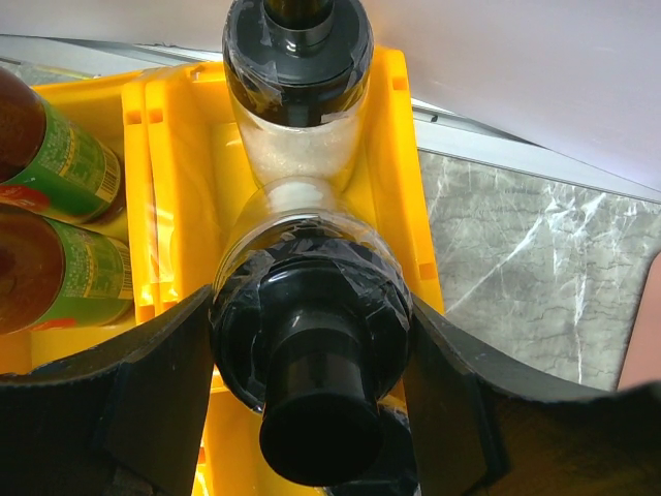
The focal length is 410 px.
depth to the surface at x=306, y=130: 16.6 centimeters
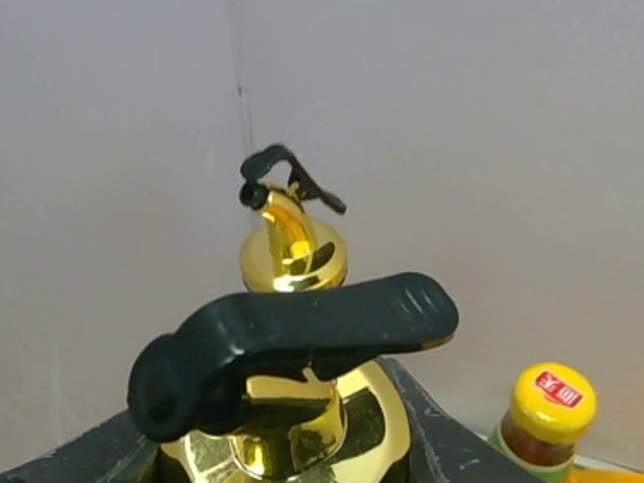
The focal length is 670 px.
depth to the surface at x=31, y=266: 21.5 centimeters
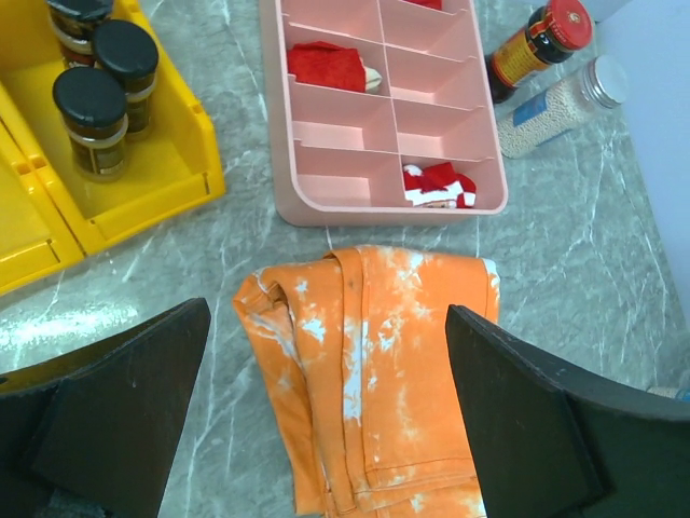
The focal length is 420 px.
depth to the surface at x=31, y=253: 28.8 centimeters
